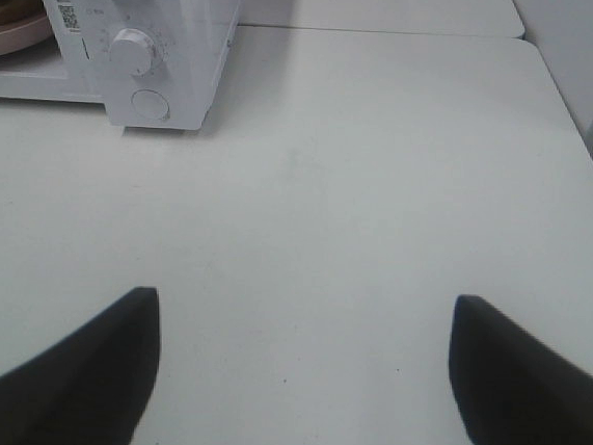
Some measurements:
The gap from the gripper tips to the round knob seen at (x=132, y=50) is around 0.401 meters.
